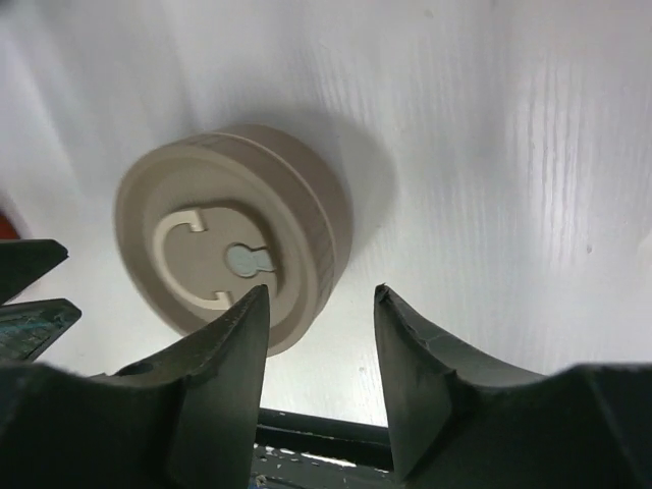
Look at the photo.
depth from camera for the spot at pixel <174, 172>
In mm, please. 179 mm.
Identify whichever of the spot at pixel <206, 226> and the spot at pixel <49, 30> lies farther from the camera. The spot at pixel <49, 30>.
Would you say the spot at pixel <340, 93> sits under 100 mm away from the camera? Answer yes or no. No.
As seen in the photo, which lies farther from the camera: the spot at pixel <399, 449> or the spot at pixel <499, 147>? The spot at pixel <499, 147>.
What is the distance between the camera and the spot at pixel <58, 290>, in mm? 357 mm.
